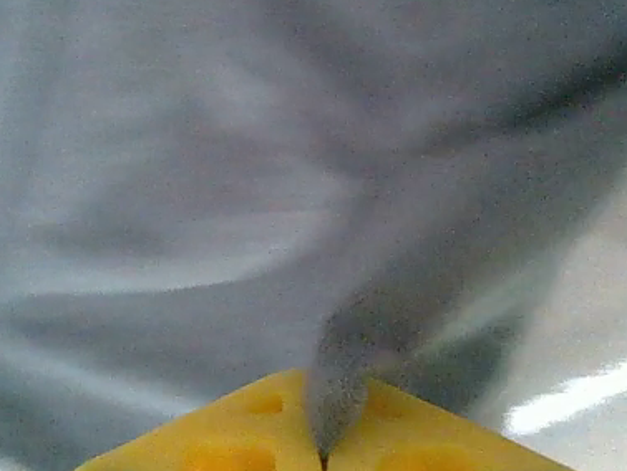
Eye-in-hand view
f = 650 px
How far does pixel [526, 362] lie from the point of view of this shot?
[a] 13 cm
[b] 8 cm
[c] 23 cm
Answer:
[a]
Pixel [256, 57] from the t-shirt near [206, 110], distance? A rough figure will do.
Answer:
2 cm
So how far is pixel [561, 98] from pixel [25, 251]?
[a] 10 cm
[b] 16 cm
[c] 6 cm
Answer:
[b]
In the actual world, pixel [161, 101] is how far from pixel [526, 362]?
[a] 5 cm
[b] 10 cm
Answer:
[b]
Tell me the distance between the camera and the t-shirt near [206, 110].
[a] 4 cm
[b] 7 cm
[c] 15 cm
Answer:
[c]
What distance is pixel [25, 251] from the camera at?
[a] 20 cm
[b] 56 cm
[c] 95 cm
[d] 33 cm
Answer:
[a]
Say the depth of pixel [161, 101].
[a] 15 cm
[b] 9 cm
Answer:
[a]
